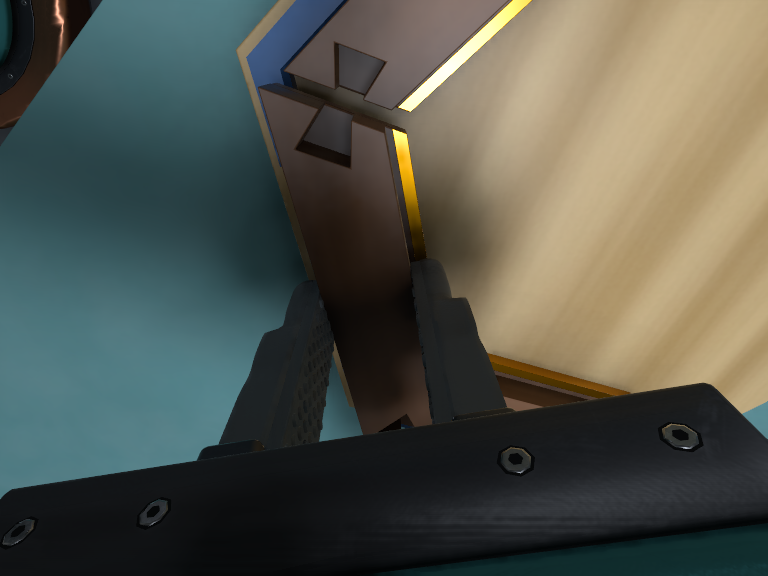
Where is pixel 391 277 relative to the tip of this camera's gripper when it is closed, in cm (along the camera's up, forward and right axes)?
(0.6, -1.6, 0.7)

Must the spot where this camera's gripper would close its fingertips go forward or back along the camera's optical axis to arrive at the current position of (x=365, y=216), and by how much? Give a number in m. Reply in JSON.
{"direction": "back", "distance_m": 0.025}

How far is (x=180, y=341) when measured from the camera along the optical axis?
0.217 metres

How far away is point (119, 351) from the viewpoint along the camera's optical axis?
0.721 feet

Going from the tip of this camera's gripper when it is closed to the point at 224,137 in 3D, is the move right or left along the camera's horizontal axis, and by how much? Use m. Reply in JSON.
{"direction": "left", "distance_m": 0.059}

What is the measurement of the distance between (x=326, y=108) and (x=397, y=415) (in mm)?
110

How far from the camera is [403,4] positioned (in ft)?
0.400

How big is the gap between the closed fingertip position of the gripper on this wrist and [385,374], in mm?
29

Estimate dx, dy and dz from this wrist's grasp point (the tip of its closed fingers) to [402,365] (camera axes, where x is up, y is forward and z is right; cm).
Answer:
(-2.5, 0.1, 1.1)

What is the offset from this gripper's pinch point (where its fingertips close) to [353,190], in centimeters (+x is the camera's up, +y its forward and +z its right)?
(3.0, -2.9, -0.4)

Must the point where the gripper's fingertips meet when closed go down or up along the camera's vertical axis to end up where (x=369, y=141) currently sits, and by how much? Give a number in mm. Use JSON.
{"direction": "up", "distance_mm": 42}

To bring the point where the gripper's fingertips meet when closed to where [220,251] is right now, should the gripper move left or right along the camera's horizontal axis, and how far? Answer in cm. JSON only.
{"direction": "left", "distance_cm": 6.9}

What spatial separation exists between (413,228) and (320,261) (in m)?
0.034

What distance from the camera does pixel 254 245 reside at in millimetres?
193

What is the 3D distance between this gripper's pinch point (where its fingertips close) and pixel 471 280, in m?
0.056

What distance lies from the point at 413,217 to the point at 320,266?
0.114ft

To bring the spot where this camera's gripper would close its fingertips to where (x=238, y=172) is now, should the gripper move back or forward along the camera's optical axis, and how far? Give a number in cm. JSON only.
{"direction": "forward", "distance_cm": 2.5}

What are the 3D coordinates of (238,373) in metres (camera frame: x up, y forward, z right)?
(-0.045, 0.227, -0.076)

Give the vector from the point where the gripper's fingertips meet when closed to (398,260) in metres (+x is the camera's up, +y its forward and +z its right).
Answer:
(0.011, -0.018, 0.009)

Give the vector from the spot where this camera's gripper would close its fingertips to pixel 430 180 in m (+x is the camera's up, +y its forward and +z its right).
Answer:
(0.044, 0.015, 0.022)
